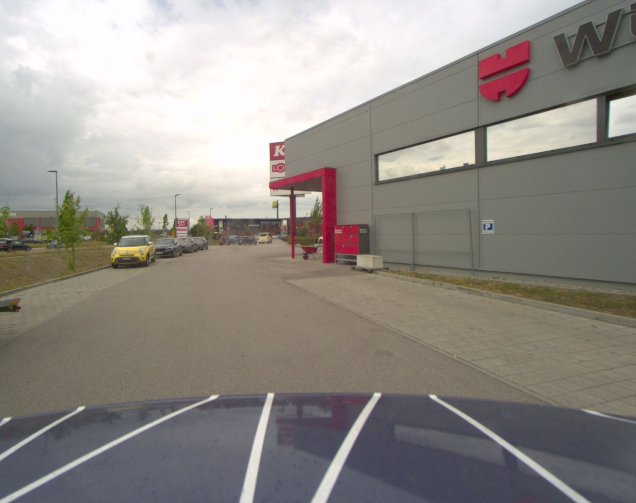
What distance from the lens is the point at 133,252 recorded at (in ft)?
48.1

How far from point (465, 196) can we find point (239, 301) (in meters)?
7.45

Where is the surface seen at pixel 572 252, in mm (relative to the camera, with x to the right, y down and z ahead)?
(5922, -18, 8535)

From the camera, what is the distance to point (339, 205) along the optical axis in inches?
567

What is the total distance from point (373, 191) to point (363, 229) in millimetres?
1570

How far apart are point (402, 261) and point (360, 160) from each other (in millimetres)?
4528

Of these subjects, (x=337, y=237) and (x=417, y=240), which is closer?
(x=417, y=240)

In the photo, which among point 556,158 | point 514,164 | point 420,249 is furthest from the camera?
point 420,249

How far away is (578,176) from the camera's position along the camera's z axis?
27.3 ft

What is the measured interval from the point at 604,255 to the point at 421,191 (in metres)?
4.80

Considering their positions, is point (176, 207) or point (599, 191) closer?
point (599, 191)

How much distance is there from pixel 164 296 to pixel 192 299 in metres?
1.05

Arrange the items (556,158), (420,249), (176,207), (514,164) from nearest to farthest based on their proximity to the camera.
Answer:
(556,158), (514,164), (420,249), (176,207)

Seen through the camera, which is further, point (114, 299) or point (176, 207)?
point (176, 207)

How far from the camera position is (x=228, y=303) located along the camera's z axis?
24.3ft

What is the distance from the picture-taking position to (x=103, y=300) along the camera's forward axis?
7746mm

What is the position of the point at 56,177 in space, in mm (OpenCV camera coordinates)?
(-22203, -6219, 23412)

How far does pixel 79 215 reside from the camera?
63.8 feet

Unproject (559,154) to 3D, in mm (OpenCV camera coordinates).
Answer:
(5813, -2422, 8652)

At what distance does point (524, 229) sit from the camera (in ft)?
30.3

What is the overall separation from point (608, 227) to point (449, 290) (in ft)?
11.8

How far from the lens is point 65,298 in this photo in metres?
8.06

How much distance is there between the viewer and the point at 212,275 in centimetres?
1214
